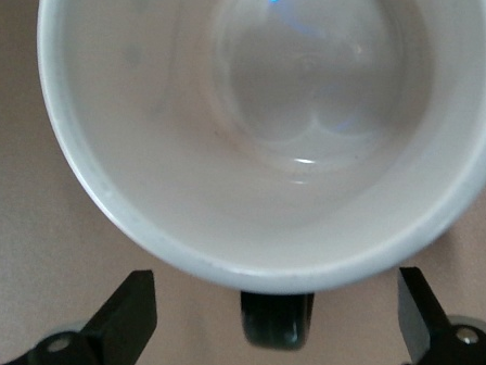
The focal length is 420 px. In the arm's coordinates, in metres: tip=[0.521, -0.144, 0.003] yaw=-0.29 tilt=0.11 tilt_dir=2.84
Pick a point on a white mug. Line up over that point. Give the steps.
White mug: at (281, 66)
Going straight down, the gripper lands at: (277, 275)
Offset right in the image ≈ 0.002 m
Offset up in the image ≈ 0.081 m
Image right, in the arm's axes = (cos(yaw), sin(yaw)) = (cos(-0.29), sin(-0.29)) = (0.958, -0.286)
Image up, in the arm's axes = (-sin(yaw), cos(yaw)) = (0.286, 0.958)
Move = offset right × image right + offset up × image up = 0.002 × (0.958, -0.286) + 0.081 × (0.286, 0.958) = (0.025, 0.077) m
Goal = tip + move = (0.521, -0.144) + (0.025, 0.077) = (0.546, -0.067) m
Distance to move = √(0.025² + 0.077²) = 0.081 m
Lined up already (within 0.02 m)? 0.081 ≥ 0.02, so no
